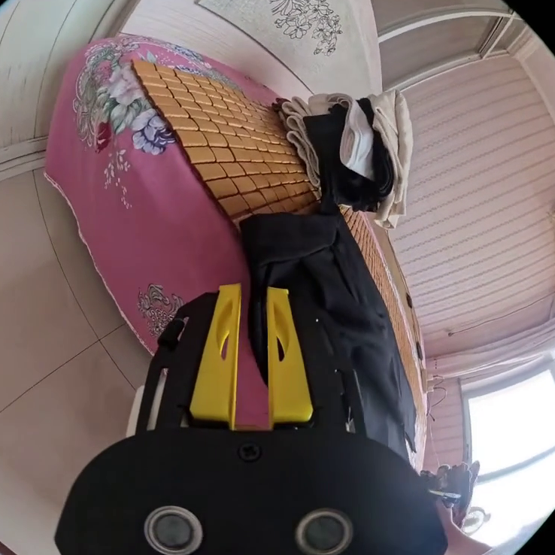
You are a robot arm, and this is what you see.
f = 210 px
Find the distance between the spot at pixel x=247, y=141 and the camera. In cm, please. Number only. 27.5
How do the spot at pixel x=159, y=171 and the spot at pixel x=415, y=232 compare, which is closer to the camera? spot at pixel x=159, y=171
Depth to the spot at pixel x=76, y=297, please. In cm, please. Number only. 38.4
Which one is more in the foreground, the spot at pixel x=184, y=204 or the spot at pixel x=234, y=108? spot at pixel x=184, y=204
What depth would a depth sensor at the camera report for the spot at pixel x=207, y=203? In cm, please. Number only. 18.3
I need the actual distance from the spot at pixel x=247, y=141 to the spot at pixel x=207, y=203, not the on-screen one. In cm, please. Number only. 16.3
